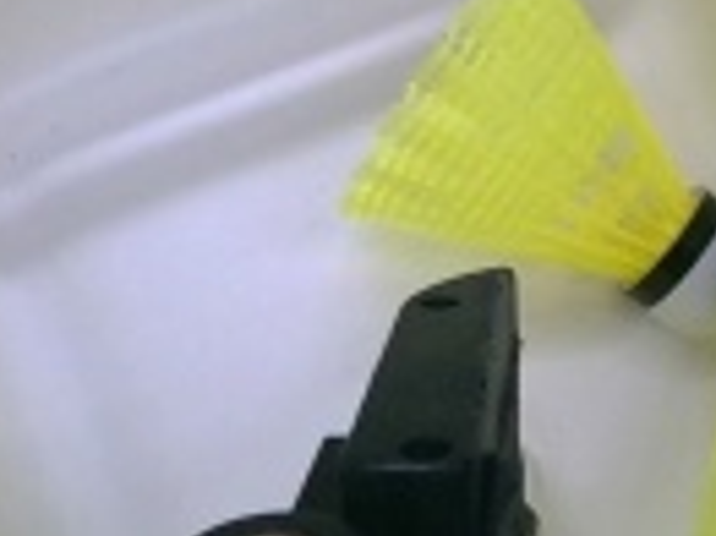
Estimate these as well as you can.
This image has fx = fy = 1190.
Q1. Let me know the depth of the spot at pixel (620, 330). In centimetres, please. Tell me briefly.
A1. Approximately 24.7 cm.

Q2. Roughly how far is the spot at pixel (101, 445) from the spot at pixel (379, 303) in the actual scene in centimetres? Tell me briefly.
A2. approx 6.3 cm

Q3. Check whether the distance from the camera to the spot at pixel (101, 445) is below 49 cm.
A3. yep

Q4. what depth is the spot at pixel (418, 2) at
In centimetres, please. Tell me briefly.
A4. It's about 28.1 cm away.

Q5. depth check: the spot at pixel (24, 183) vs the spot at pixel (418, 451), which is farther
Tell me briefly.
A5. The spot at pixel (24, 183), by depth.

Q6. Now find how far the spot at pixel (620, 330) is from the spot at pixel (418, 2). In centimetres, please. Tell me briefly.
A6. 9.0 cm or so.

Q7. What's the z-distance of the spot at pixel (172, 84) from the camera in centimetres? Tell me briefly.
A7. Somewhere near 28.1 cm.

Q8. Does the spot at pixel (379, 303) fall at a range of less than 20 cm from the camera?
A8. nope

